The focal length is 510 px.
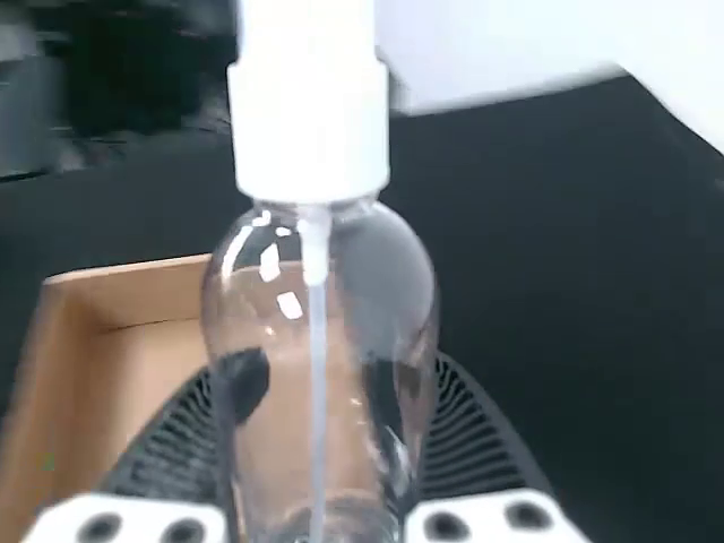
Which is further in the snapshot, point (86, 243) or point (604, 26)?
point (604, 26)

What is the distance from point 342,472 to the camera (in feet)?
0.320

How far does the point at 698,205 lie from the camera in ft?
1.201

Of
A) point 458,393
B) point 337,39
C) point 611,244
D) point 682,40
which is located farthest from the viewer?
point 682,40

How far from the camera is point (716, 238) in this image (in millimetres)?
347

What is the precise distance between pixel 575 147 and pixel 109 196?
0.357m

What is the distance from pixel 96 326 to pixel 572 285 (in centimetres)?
29.0

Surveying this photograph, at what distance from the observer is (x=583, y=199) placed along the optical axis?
373 mm

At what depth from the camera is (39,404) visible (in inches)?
9.66

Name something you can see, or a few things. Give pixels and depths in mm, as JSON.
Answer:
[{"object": "box", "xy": [92, 341], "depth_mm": 298}, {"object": "bottle", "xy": [319, 341], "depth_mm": 90}]

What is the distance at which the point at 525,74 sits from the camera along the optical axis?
683 millimetres

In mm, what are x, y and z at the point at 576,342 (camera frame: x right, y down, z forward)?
(128, 45, 299)

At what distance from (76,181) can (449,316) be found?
0.979 ft

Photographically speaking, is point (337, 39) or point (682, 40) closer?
point (337, 39)

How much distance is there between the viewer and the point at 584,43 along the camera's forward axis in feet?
1.856

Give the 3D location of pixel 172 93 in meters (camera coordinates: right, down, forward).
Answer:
(-0.514, -0.480, 1.444)

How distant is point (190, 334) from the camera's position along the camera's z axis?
0.307 m

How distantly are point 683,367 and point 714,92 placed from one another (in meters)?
0.295
